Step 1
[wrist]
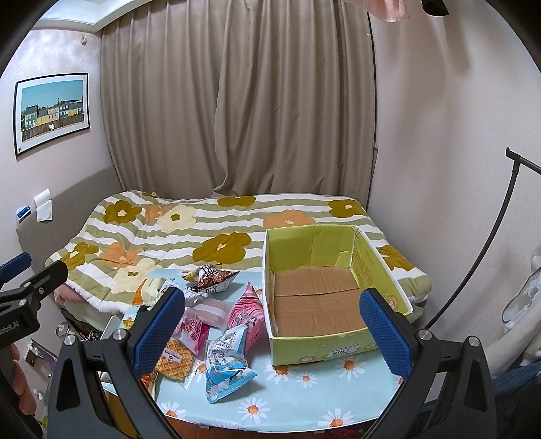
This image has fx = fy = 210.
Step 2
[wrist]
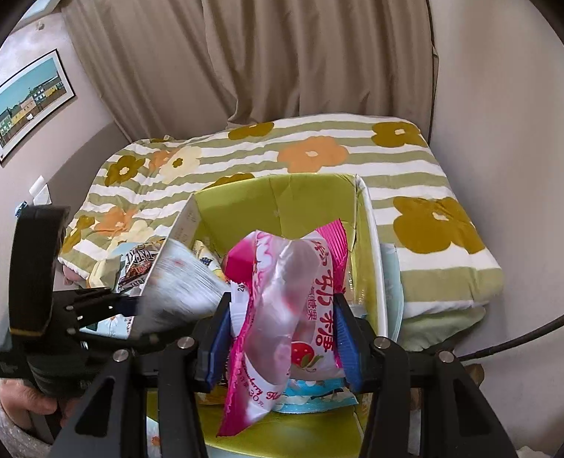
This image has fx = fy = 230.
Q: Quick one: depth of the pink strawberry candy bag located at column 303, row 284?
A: The camera is separated from the pink strawberry candy bag located at column 303, row 284 by 10 cm.
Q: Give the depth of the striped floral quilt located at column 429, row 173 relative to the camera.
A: Measured from the camera, the striped floral quilt located at column 429, row 173 is 66 cm away.
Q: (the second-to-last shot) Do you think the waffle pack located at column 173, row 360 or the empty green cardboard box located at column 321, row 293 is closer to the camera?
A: Comparing the waffle pack located at column 173, row 360 with the empty green cardboard box located at column 321, row 293, the nearer to the camera is the waffle pack.
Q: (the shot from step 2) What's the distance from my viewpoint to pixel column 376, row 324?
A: In camera coordinates, pixel column 376, row 324 has a depth of 16 cm.
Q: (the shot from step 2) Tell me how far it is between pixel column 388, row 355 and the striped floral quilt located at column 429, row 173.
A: The actual distance between pixel column 388, row 355 and the striped floral quilt located at column 429, row 173 is close to 80 cm.
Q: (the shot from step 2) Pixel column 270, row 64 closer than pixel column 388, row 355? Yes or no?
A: no
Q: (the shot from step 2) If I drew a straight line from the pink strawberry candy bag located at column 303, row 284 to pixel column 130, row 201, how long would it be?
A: The distance from the pink strawberry candy bag located at column 303, row 284 to pixel column 130, row 201 is 127 cm.
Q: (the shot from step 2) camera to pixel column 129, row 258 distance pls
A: The distance between the camera and pixel column 129, row 258 comes out to 35 cm.
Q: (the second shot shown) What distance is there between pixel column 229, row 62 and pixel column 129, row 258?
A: In the real scene, pixel column 229, row 62 and pixel column 129, row 258 are separated by 115 cm, point to point.
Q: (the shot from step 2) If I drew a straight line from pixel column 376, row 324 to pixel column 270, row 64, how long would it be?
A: The segment joining pixel column 376, row 324 and pixel column 270, row 64 has a length of 130 cm.
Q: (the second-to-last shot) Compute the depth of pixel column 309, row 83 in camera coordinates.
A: The distance between the camera and pixel column 309, row 83 comes out to 115 cm.
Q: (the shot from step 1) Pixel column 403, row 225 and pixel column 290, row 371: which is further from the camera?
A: Of pixel column 403, row 225 and pixel column 290, row 371, the one with the larger depth is pixel column 403, row 225.
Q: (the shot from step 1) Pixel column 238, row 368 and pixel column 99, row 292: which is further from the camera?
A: Of pixel column 238, row 368 and pixel column 99, row 292, the more remote from the camera is pixel column 99, row 292.
